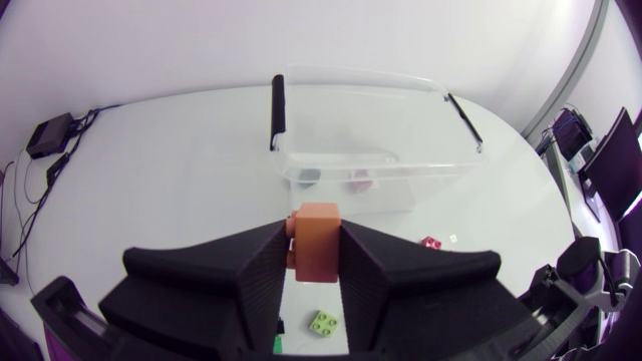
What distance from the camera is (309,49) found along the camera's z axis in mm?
505

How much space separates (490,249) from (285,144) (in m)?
0.468

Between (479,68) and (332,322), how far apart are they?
0.892 metres

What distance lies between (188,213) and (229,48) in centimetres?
37.2

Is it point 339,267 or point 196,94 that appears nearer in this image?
point 339,267

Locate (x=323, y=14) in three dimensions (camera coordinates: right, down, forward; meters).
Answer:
(0.027, -0.337, 0.435)

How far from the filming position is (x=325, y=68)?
1.024 feet

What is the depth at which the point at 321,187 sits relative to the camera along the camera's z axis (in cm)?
26.1

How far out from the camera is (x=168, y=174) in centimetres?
37.0

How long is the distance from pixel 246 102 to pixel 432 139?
41.0 cm

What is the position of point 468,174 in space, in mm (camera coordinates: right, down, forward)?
(383, 28, 459)

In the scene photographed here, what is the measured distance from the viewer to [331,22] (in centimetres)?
45.4

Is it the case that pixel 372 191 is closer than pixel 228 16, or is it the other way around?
pixel 372 191

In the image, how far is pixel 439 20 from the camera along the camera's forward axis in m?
0.462

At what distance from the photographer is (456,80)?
65.2cm

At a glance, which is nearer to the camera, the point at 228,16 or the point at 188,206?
the point at 188,206

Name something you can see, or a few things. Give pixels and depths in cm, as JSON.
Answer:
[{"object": "orange brick", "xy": [319, 241], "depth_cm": 9.3}]

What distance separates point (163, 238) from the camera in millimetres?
300
